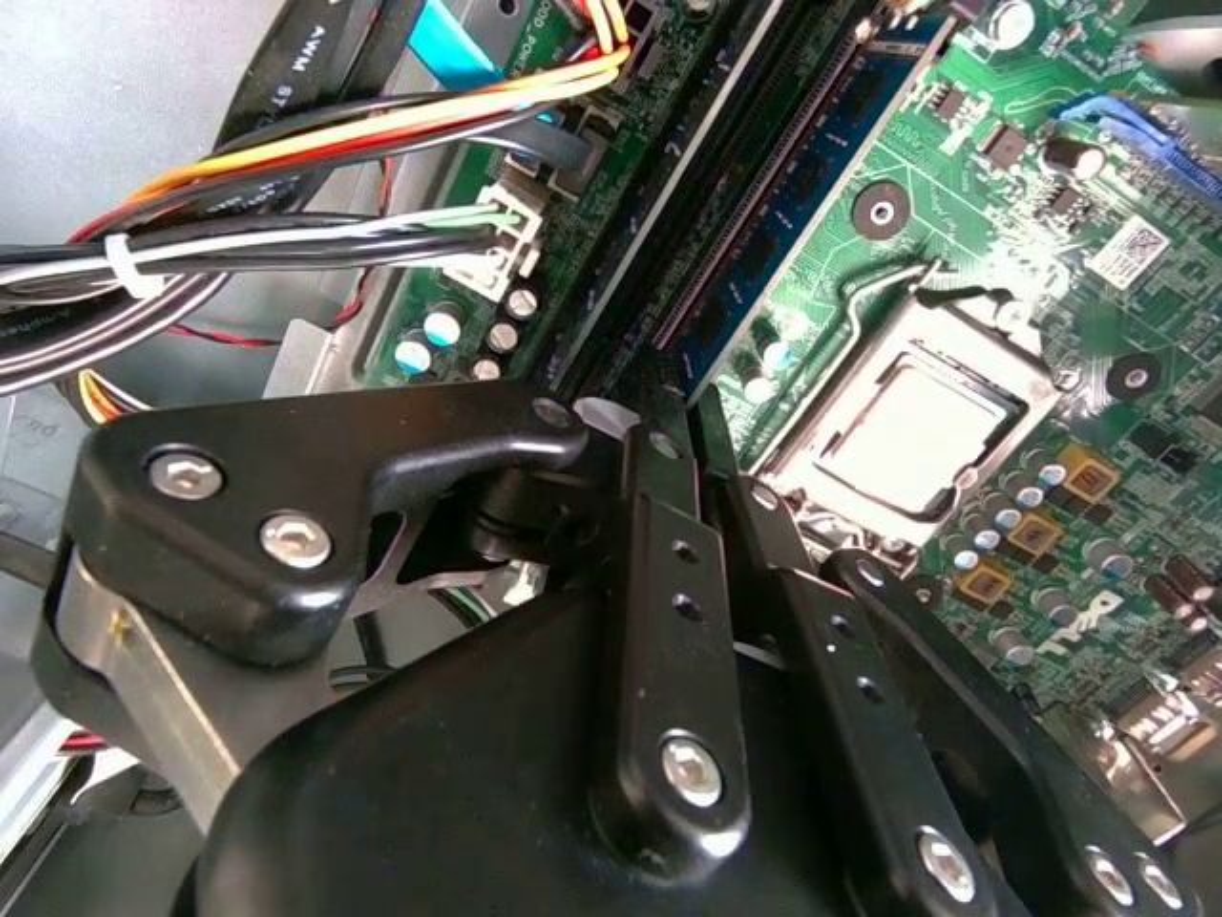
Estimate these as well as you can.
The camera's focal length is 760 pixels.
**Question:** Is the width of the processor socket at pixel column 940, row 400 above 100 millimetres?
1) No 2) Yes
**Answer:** 1

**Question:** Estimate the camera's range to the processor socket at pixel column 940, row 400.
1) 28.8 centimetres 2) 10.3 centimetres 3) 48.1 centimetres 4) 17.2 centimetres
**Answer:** 4

